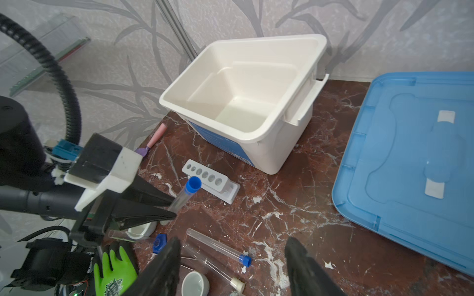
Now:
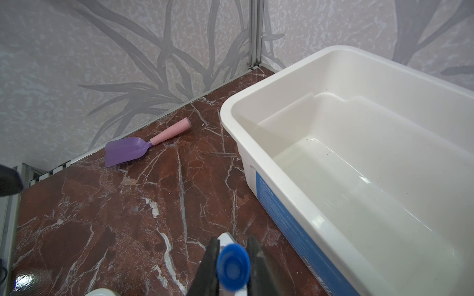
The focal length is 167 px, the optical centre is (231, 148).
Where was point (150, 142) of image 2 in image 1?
[147, 146]
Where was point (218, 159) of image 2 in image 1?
[187, 135]
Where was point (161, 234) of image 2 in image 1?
[165, 183]
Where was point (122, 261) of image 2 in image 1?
hidden
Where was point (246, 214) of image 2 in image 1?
[206, 153]
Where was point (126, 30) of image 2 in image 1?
[111, 90]
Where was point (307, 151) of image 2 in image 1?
[234, 105]
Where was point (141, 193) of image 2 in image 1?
[150, 172]
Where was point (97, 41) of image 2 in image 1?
[98, 103]
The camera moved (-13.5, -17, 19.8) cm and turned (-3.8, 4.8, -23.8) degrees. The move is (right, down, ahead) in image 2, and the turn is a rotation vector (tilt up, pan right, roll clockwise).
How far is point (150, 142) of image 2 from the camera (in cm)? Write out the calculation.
In image 1: (147, 146)
Lens distortion: small
With the camera's turn undone = (147, 146) rotated by (3.8, -4.8, 23.8) degrees = (139, 96)
Parallax in y = 96 − 142 = -46 px
Pixels from centre = 96 − 148 = -52 px
Depth = (focal length × move down − pixels from centre × move ahead) ÷ parallax = (167 × (-17) − (-52) × 19.8) ÷ (-46) = (-2839 − (-1029.6)) ÷ (-46) = -1809.4 ÷ (-46) = 39.3 cm
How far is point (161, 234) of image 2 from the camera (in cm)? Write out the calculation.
In image 1: (165, 183)
Lens distortion: small, but non-square pixels can throw off triangulation
Estimated depth ≈ 29.2 cm
